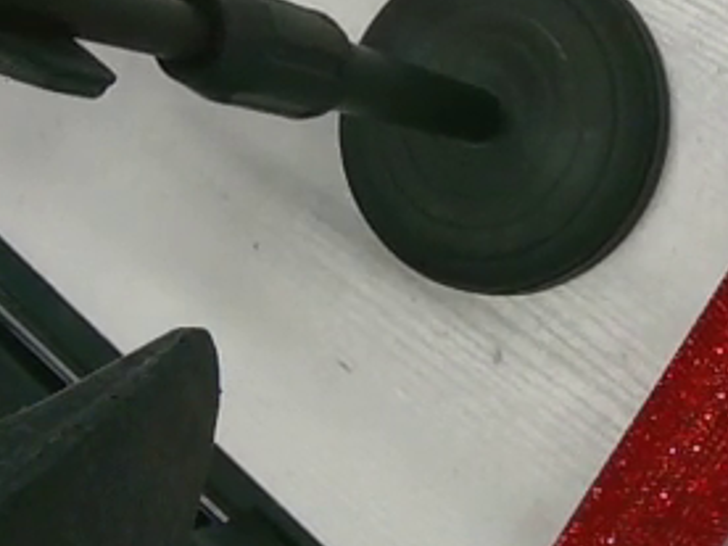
the surface at (484, 415) distance from the surface at (631, 428)	2.6 inches.
the surface at (631, 428) depth (from camera)	11.0 inches.
Euclidean distance the surface at (470, 470) to the surface at (146, 296)	5.8 inches.
distance from camera to the surface at (151, 212)	16.1 inches.
the surface at (346, 494) observed depth	14.3 inches.
estimated depth of the surface at (470, 470)	13.3 inches.
distance camera to the surface at (484, 415)	13.2 inches.
sensor-to-surface at (396, 489) distance	13.9 inches.
